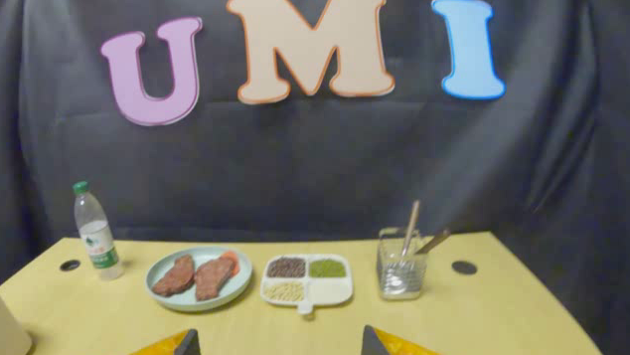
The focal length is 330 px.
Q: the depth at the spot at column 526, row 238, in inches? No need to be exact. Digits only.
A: 29
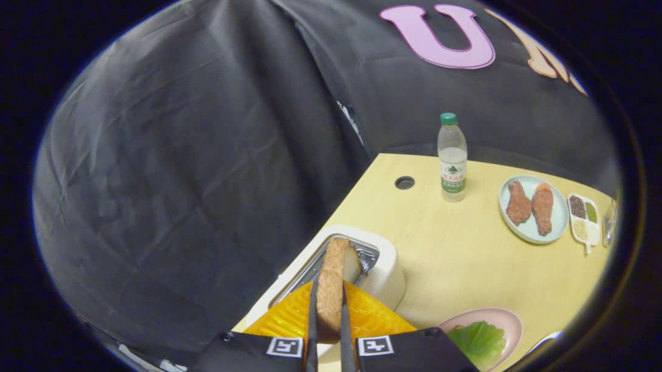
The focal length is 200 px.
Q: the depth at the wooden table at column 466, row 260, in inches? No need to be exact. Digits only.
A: 11
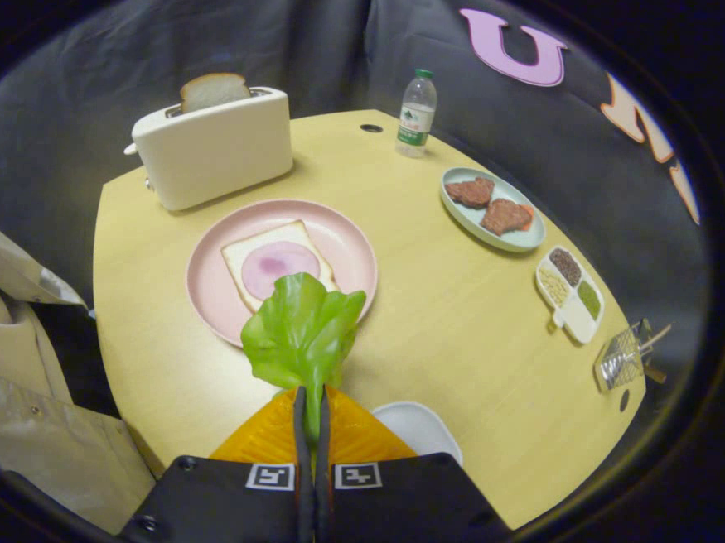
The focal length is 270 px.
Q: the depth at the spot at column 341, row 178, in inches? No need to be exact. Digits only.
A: 17
